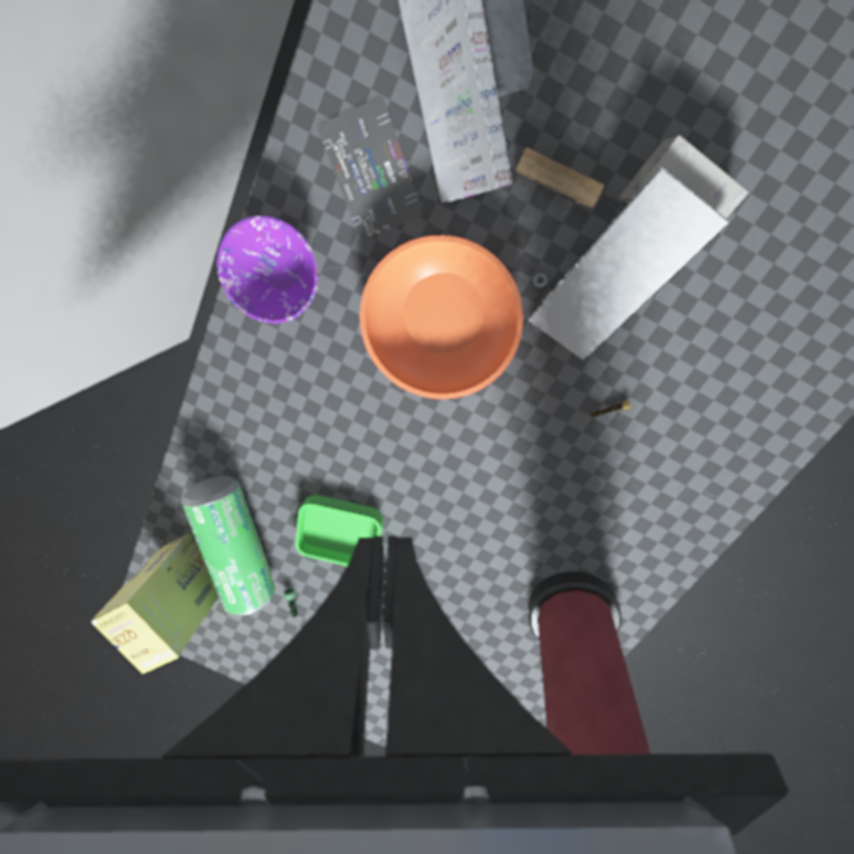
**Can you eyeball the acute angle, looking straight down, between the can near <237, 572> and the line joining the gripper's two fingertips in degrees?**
80°

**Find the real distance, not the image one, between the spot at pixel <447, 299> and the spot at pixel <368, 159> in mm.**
120 mm

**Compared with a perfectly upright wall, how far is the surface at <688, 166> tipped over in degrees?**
90°

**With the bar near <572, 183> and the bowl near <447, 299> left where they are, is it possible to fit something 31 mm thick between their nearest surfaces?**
Yes

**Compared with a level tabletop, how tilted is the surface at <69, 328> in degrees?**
90°

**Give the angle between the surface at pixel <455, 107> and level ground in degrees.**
60°

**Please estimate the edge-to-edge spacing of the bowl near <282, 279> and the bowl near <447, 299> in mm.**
37 mm

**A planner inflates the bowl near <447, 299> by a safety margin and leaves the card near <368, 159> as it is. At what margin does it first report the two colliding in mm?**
27 mm

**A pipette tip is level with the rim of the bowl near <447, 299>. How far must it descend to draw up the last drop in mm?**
29 mm

